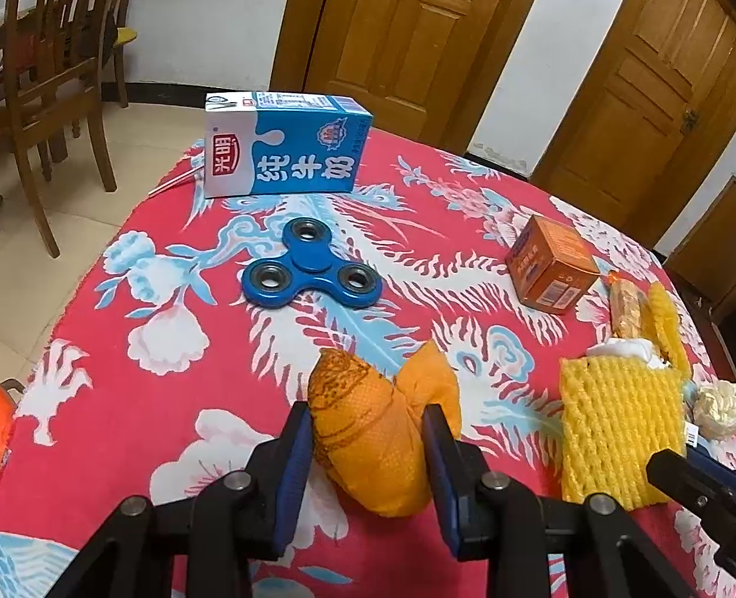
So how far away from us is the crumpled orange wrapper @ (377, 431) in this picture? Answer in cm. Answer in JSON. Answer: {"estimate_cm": 10.3}
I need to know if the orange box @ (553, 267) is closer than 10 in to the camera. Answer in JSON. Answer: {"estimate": true}
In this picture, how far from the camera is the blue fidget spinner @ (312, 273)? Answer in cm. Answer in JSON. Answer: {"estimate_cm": 18.4}
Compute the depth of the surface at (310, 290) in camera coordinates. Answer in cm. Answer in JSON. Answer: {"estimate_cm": 18.8}
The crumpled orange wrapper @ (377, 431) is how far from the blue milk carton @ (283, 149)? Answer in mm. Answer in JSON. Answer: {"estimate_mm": 186}
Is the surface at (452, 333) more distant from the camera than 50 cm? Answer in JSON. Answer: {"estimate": false}
